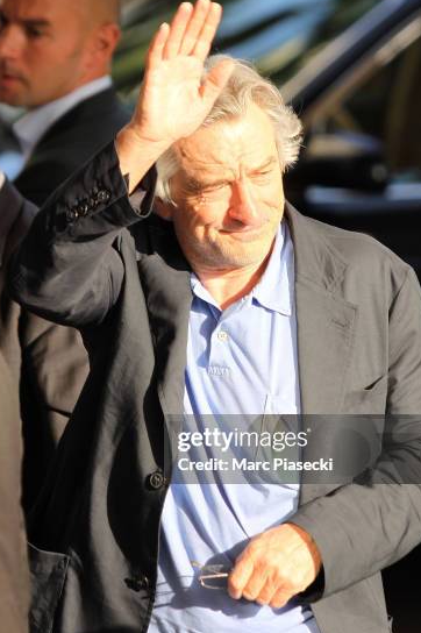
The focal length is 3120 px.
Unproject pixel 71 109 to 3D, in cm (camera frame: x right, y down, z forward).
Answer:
(-36, -53, 807)

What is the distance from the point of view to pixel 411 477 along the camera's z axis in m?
4.90

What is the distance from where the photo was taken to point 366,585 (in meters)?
4.99

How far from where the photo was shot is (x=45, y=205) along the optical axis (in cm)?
481

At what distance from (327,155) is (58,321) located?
6.88 metres

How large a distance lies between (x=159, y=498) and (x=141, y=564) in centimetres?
11

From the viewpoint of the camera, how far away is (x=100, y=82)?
828 cm

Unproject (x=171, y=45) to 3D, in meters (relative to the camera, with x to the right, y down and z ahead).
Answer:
(-0.06, -0.40, 4.64)

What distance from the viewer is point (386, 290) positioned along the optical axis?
16.7 feet

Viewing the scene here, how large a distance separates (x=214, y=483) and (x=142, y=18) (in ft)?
15.5

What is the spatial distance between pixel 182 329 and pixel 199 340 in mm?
51

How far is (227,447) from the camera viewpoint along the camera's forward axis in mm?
4815

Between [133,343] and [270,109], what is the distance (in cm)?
45

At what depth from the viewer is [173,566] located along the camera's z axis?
4.81 meters

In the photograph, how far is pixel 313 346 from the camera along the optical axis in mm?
4913

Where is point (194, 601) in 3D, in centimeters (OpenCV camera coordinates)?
(-2, 44, 480)

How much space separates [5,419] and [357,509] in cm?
112

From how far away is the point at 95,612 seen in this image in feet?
16.2
